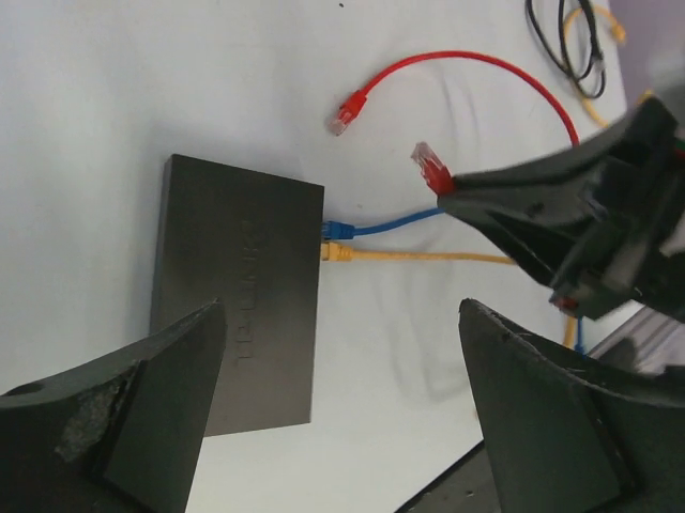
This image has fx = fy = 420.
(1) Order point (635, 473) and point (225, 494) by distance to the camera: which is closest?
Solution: That would be point (635, 473).
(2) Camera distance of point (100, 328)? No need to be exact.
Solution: Estimated at 0.23 m.
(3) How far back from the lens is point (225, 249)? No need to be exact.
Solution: 0.25 m, roughly.
